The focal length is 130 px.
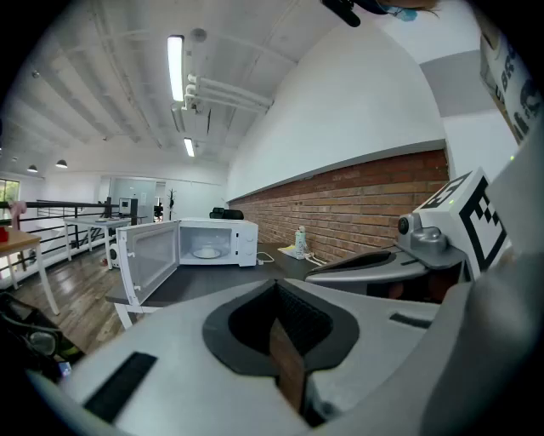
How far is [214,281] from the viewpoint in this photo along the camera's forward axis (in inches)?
20.45

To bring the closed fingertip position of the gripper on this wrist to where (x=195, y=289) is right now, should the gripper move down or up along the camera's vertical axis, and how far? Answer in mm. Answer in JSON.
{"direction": "down", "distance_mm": 243}

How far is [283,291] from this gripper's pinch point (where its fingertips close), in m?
0.02

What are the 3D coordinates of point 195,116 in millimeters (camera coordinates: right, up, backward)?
(-1472, 1915, -1882)

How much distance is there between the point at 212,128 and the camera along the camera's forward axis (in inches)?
108.16

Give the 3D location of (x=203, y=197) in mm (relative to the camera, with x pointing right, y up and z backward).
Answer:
(-2658, 697, -4578)

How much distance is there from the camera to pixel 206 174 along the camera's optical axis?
4.57 metres

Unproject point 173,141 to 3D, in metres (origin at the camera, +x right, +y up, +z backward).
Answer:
(-3.455, 2.598, -3.473)

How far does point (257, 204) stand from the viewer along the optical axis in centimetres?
223.3

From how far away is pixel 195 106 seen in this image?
1.69 m

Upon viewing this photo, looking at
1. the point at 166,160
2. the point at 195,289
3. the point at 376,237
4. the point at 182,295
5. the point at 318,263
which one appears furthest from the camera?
the point at 166,160

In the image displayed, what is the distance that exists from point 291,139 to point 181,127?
2.70 m

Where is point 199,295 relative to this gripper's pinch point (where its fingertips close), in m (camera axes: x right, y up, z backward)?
(-0.283, -0.246, -0.289)

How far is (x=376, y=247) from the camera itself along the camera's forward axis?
0.61m

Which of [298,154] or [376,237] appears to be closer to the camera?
[376,237]

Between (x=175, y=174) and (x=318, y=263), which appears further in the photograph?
(x=175, y=174)

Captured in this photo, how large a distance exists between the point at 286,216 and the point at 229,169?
430.7 centimetres

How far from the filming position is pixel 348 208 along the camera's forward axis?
78.8 cm

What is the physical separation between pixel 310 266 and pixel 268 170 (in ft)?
4.13

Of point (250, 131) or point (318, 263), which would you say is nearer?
point (318, 263)

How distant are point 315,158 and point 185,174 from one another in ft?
16.44

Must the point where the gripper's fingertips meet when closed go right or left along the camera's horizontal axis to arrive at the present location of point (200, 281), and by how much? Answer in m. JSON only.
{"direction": "left", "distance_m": 0.333}

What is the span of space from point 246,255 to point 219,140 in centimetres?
386.8

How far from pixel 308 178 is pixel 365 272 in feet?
3.80

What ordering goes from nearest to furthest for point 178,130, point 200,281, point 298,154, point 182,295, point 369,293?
point 369,293 → point 182,295 → point 200,281 → point 298,154 → point 178,130

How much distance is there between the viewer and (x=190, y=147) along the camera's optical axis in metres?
3.21

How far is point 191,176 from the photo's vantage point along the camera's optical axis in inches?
169.68
